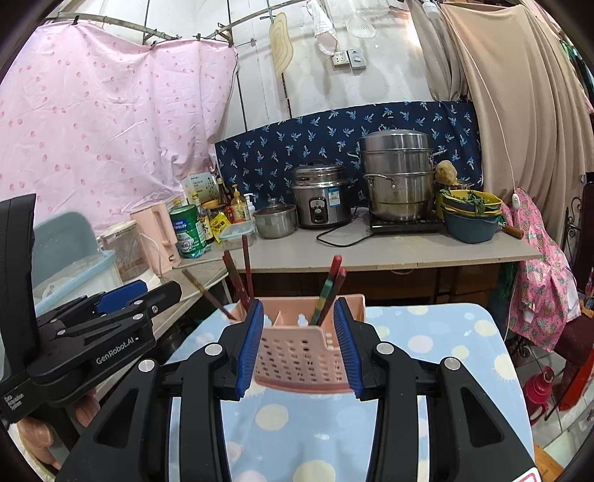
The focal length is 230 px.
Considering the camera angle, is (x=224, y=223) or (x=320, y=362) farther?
(x=224, y=223)

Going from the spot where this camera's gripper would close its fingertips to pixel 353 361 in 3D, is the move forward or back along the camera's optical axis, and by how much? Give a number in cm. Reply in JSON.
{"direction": "back", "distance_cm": 5.2}

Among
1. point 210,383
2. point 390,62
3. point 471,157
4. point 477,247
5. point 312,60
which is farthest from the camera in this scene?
point 312,60

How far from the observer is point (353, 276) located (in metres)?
0.720

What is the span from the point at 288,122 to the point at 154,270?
0.933 meters

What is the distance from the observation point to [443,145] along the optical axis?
0.868 metres

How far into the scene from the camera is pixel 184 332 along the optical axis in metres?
0.648

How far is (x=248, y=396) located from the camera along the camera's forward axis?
32.1 cm

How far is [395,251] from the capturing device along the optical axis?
2.183ft

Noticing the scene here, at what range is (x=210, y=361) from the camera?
0.227ft

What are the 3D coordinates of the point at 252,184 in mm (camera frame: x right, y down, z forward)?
(-267, -376, 1287)

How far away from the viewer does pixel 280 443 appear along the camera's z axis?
0.232 meters

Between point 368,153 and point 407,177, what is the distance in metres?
0.166

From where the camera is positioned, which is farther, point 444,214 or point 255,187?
point 255,187

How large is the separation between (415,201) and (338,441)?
75.3 centimetres

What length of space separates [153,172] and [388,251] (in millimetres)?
975

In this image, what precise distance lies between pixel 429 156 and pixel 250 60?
1180 mm

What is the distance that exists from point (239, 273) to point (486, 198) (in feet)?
3.173

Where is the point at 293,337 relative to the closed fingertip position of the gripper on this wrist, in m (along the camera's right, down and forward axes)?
(-0.008, 0.074, 0.144)

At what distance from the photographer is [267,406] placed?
11.70 inches

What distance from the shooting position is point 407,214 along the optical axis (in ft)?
2.474

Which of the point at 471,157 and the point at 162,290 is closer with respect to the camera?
the point at 162,290

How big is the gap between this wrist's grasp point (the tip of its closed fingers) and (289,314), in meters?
0.220

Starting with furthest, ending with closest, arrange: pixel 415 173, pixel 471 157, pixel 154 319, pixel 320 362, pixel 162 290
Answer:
pixel 471 157 → pixel 415 173 → pixel 154 319 → pixel 320 362 → pixel 162 290

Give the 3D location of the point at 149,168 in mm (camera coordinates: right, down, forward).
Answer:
(-633, -343, 788)

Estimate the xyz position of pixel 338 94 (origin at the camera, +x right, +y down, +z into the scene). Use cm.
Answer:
(21.6, -83.6, 103.0)

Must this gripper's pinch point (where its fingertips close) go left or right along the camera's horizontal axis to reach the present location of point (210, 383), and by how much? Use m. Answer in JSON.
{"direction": "left", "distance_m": 0.029}
